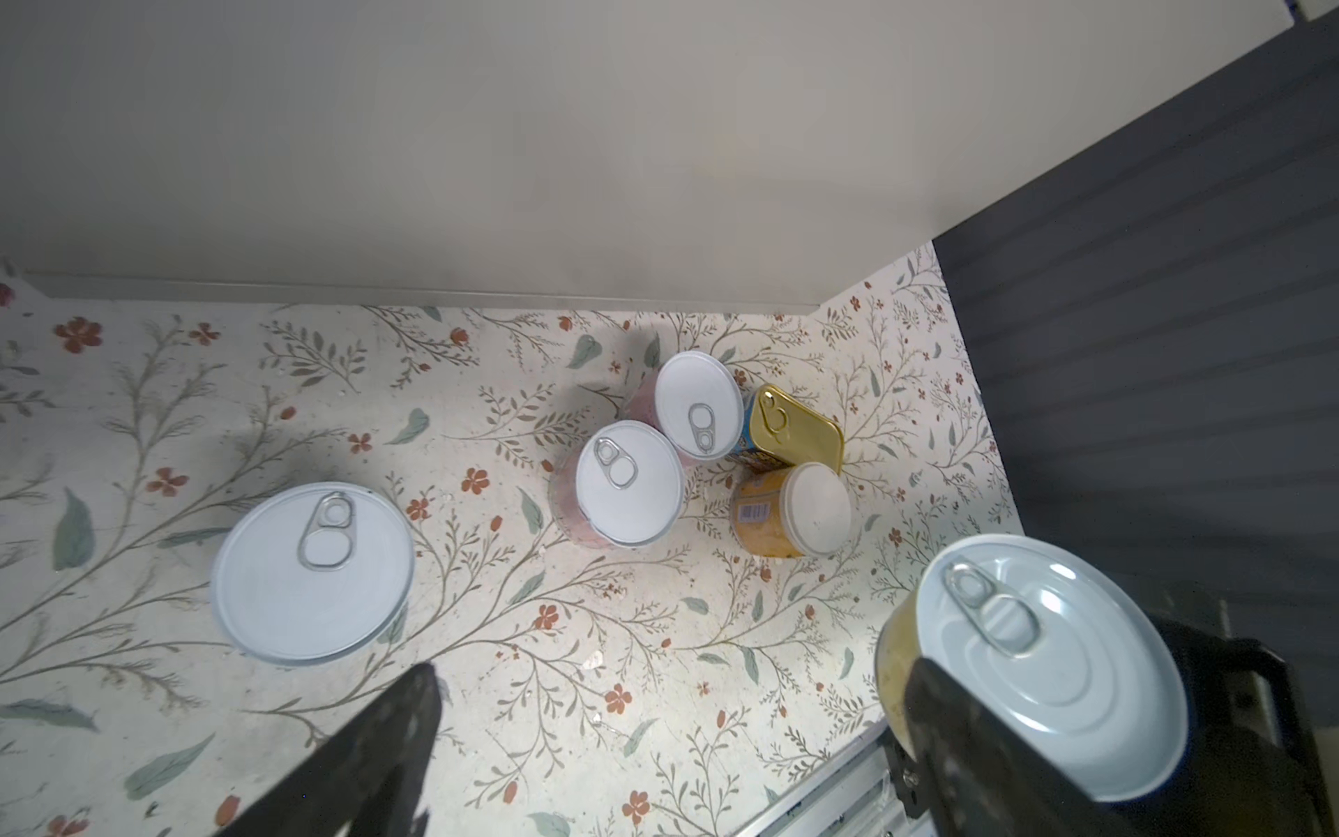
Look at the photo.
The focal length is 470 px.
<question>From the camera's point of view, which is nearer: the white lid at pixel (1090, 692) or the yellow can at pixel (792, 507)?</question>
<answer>It's the white lid.</answer>
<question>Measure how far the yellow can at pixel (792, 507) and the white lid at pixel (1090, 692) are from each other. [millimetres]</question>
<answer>I'd say 195 mm.</answer>
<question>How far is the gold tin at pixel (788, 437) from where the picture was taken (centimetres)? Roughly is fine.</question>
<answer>About 39 cm from the camera.</answer>
